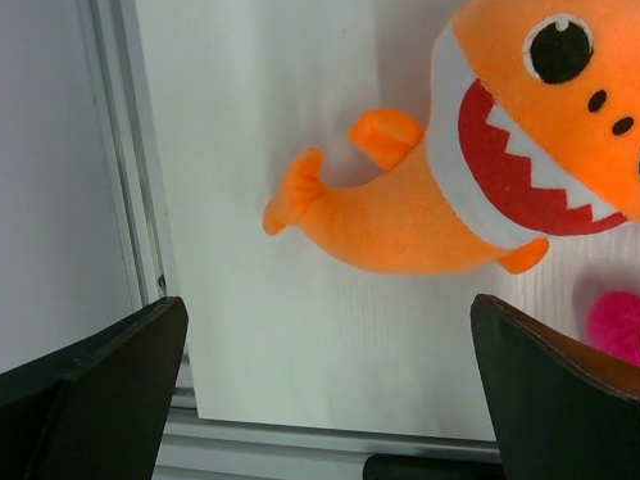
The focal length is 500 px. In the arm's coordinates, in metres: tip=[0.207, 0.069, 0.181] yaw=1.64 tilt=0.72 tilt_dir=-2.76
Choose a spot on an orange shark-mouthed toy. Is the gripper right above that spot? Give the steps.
Orange shark-mouthed toy: pixel (577, 76)
Going straight down, the gripper lands at: (389, 240)
Gap right in the picture ≈ 0.075 m
Gap up in the picture ≈ 0.071 m
Picture right, in the arm's axes = (cos(yaw), sin(yaw)) = (cos(1.64), sin(1.64)) = (-0.069, 0.998)
Picture up, in the arm's axes = (-sin(yaw), cos(yaw)) = (-0.998, -0.069)
Move = gap right * picture right + gap up * picture up = 0.075 * (-0.069, 0.998) + 0.071 * (-0.998, -0.069) = (-0.076, 0.070) m
New position = tip + move = (0.207, 0.069) + (-0.076, 0.070) = (0.131, 0.139) m
Length of the move = sqrt((-0.076)^2 + 0.070^2) = 0.103 m
Lined up (within 0.02 m)? 0.103 >= 0.02, so no
